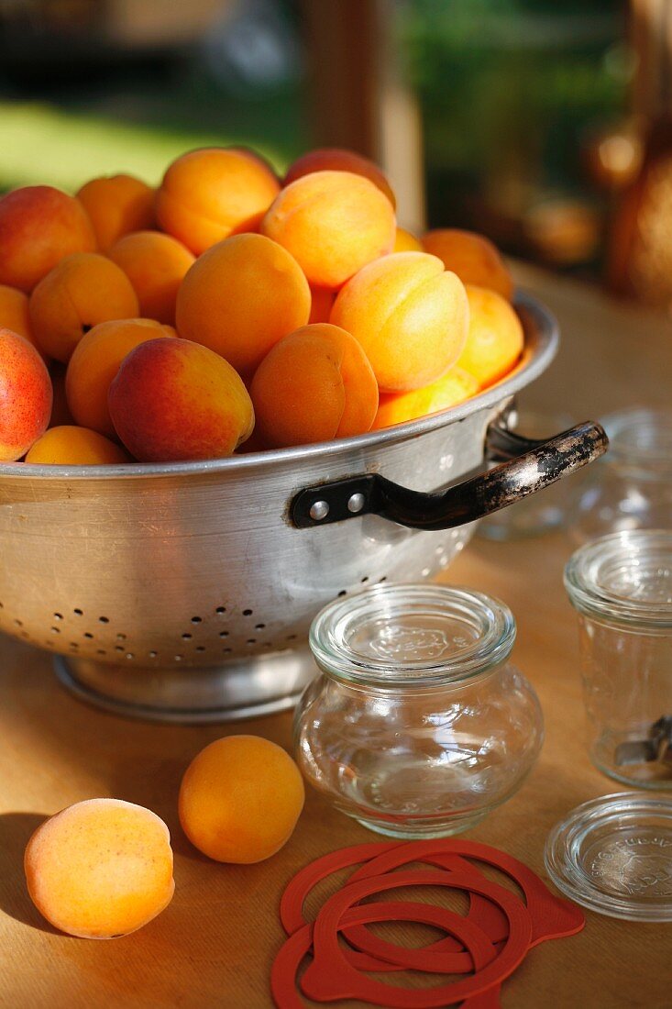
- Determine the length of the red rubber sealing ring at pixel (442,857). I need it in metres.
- approx. 0.074 metres
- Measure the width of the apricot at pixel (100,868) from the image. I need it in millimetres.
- approx. 46 millimetres
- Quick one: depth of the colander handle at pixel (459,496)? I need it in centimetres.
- approx. 60.4 centimetres
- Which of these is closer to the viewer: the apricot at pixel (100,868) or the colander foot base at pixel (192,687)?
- the apricot
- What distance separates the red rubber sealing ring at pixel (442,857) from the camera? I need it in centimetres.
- approx. 57.7 centimetres
